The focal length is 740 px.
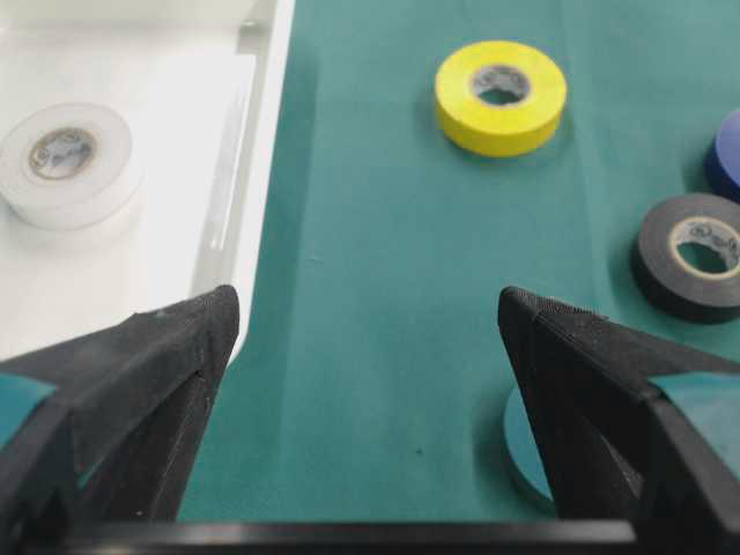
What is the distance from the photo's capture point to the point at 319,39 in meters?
0.47

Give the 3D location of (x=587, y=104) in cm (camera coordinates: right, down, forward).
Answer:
(13.6, -9.9, 43.7)

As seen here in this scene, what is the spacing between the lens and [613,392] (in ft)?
0.35

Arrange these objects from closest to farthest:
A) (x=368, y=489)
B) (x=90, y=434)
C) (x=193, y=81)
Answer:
1. (x=90, y=434)
2. (x=368, y=489)
3. (x=193, y=81)

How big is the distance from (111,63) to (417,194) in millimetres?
219

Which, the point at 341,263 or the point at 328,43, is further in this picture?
the point at 328,43

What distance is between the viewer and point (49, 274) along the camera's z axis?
384 mm

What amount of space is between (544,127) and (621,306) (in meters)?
0.11

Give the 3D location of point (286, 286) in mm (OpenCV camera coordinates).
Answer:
(-38, 7, 378)

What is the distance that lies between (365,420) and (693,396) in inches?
9.92

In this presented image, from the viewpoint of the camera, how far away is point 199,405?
14.1 cm

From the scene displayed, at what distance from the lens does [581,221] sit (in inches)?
15.51

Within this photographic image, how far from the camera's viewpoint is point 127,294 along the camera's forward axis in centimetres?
37.7

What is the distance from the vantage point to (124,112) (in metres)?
0.44

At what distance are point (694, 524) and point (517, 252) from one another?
304mm

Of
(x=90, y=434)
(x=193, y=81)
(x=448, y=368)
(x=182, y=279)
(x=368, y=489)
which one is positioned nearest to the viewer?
(x=90, y=434)

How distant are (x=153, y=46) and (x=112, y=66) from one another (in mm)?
29

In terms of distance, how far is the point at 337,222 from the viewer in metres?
0.40

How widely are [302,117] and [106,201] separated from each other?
0.12 meters

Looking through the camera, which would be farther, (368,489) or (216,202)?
(216,202)

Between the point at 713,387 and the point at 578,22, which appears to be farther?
the point at 578,22

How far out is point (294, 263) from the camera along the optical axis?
1.265 feet

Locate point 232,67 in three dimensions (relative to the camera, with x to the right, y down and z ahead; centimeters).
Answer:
(-8.0, -12.8, 46.1)
